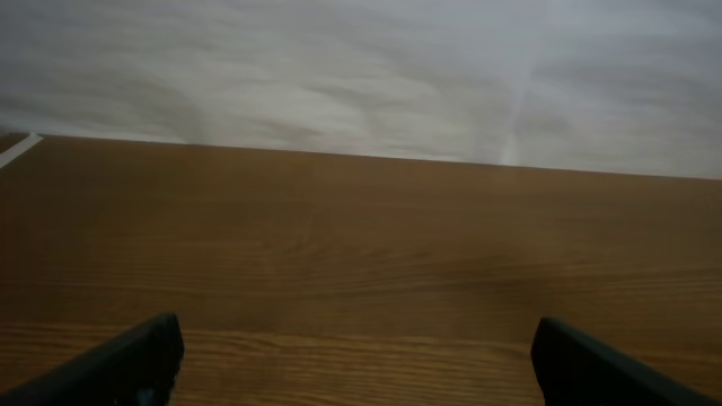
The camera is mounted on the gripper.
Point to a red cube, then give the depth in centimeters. The camera can't see the red cube from here.
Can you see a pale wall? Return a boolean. True
